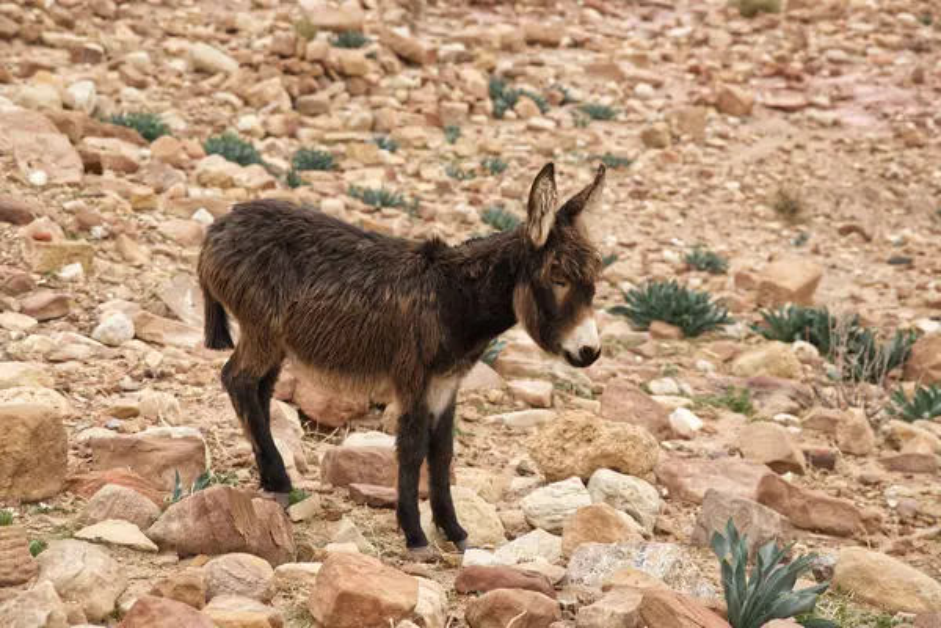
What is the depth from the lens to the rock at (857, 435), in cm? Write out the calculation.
Opposite edges: (855, 408), (855, 455)
True size across the view ≈ 33.1 cm
Size in the image = 455 − 408 = 47 px
Focal length ≈ 1140 px
Depth = focal length × true size ÷ size in the image = 1140 × 33.1 ÷ 47 = 802.9 cm
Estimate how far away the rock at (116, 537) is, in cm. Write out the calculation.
Opposite edges: (75, 532), (158, 547)
True size across the view ≈ 35.0 cm
Size in the image = √((158 − 75)² + (547 − 532)²) = 84 px
Depth = focal length × true size ÷ size in the image = 1140 × 35.0 ÷ 84 = 475.0 cm
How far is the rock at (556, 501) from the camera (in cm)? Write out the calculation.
Opposite edges: (529, 523), (583, 483)
True size across the view ≈ 35.2 cm
Size in the image = √((583 − 529)² + (523 − 483)²) = 67 px
Depth = focal length × true size ÷ size in the image = 1140 × 35.2 ÷ 67 = 598.9 cm
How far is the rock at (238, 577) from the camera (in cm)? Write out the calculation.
Opposite edges: (203, 575), (275, 578)
True size across the view ≈ 27.9 cm
Size in the image = √((275 − 203)² + (578 − 575)²) = 72 px
Depth = focal length × true size ÷ size in the image = 1140 × 27.9 ÷ 72 = 441.8 cm
